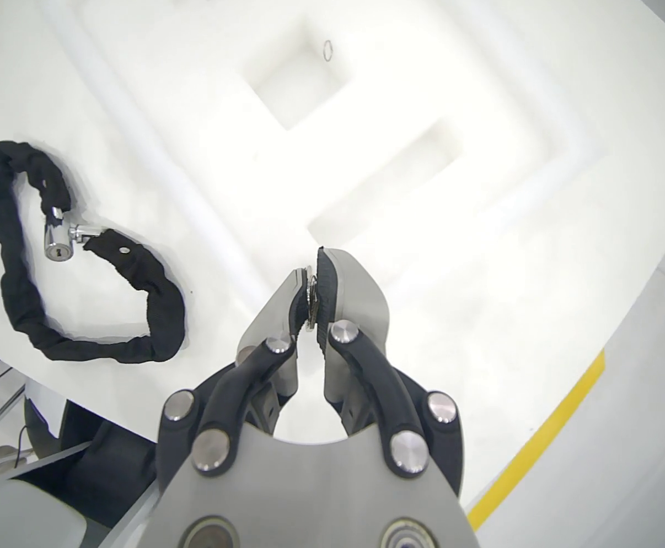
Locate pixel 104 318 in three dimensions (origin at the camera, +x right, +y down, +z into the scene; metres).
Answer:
(-0.224, 0.043, 0.241)

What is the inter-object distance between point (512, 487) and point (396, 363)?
52.54 inches

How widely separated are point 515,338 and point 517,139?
0.586 ft

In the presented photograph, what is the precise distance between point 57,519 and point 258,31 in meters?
0.586

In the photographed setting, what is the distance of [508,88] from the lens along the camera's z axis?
0.201 m

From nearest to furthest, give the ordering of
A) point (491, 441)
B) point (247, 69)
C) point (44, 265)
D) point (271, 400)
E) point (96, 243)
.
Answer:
1. point (271, 400)
2. point (247, 69)
3. point (96, 243)
4. point (44, 265)
5. point (491, 441)

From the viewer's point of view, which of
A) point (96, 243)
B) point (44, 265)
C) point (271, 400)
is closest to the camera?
point (271, 400)

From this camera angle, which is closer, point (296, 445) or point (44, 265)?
point (296, 445)

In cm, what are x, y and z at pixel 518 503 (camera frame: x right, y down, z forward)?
(79.8, 98.6, 108.5)

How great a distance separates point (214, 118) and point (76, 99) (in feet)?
0.450

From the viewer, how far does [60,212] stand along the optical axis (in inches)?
7.83

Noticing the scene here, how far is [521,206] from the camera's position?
22.2 centimetres

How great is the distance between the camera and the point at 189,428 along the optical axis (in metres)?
0.065

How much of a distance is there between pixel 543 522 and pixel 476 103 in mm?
1754

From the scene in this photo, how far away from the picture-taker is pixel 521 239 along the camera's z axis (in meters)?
0.230

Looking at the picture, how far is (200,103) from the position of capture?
17.8cm

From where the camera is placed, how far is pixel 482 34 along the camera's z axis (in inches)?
7.52

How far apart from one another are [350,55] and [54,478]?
82.9 cm

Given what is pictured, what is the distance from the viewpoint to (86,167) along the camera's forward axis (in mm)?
209

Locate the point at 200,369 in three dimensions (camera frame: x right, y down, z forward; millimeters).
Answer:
(-133, 96, 256)

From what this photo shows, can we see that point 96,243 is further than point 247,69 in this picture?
Yes

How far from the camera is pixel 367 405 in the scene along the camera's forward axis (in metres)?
0.072

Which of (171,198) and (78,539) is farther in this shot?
(78,539)
